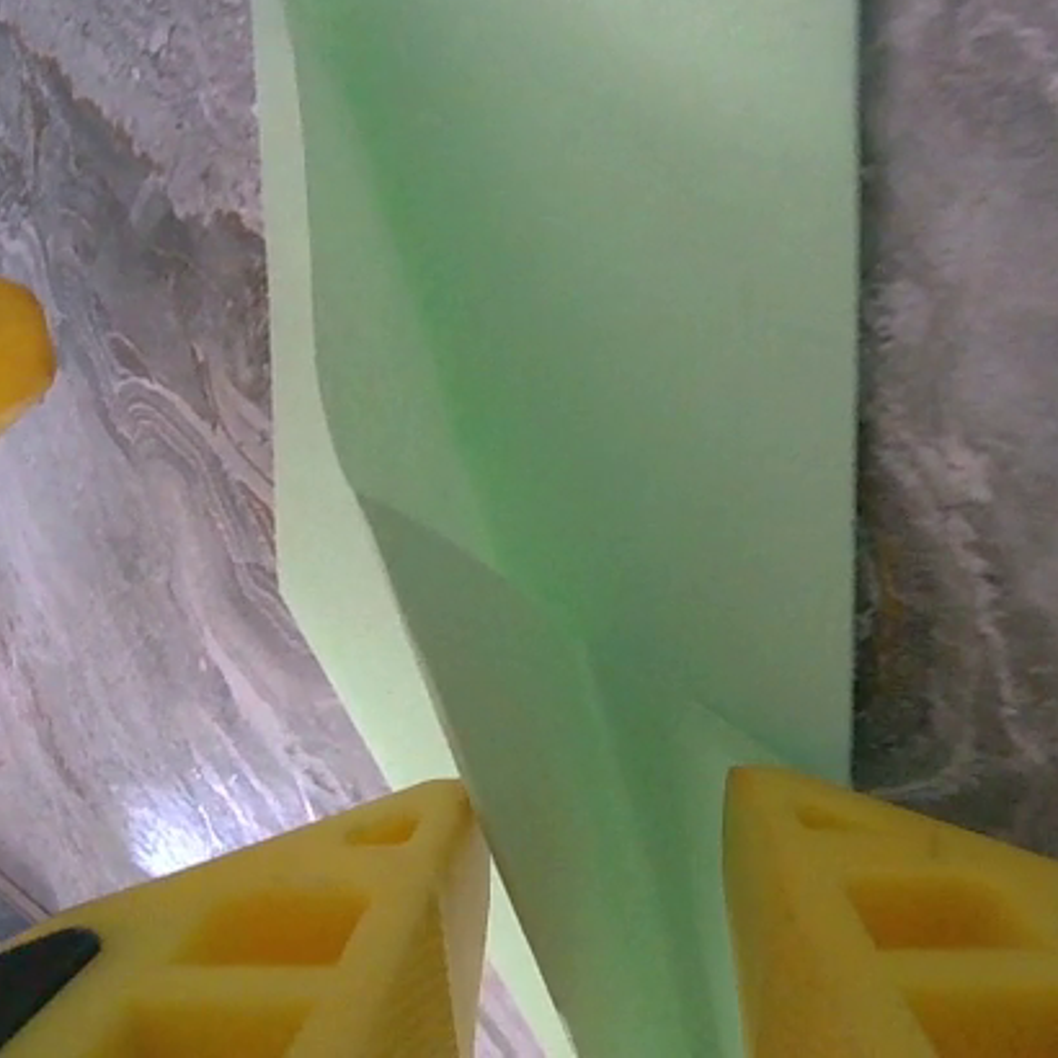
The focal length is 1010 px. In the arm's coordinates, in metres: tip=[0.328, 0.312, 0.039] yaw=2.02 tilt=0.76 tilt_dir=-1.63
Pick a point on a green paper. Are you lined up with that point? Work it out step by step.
Green paper: pixel (561, 153)
Spot straight below the gripper: (720, 755)
Offset right in the image: about -0.017 m
Offset up in the image: about 0.065 m
Image right, in the arm's axes = (cos(yaw), sin(yaw)) = (cos(2.02), sin(2.02)) = (-0.434, 0.901)
Image up, in the arm's axes = (-sin(yaw), cos(yaw)) = (-0.901, -0.434)
Move = offset right * image right + offset up * image up = -0.017 * (-0.434, 0.901) + 0.065 * (-0.901, -0.434) = (-0.051, -0.044) m
New position = tip + move = (0.328, 0.312) + (-0.051, -0.044) = (0.277, 0.268) m
Length of the move = sqrt((-0.051)^2 + (-0.044)^2) = 0.067 m
Lined up (within 0.02 m)? 0.067 >= 0.02, so no
